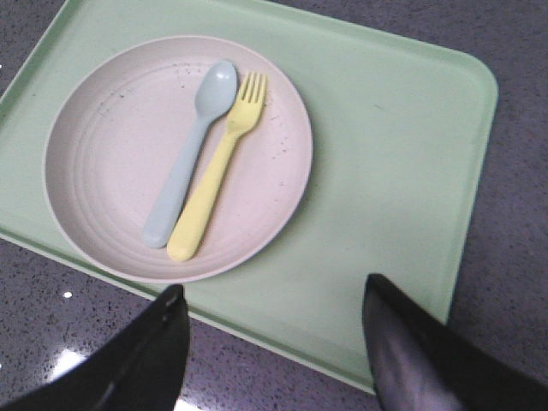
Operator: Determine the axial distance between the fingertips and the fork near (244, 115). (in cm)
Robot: 23.5 cm.
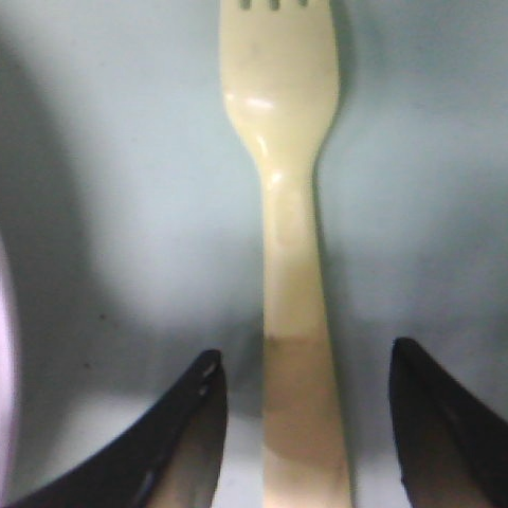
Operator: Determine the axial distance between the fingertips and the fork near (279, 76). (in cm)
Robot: 2.5 cm.
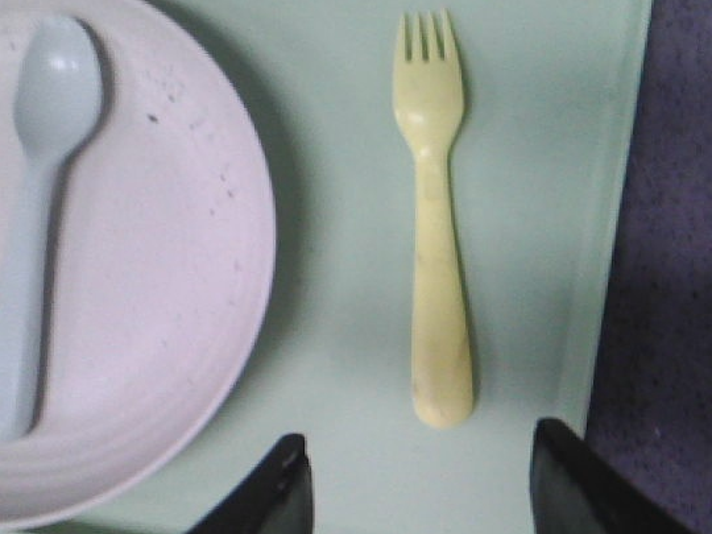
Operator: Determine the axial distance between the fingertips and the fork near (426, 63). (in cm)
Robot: 15.7 cm.
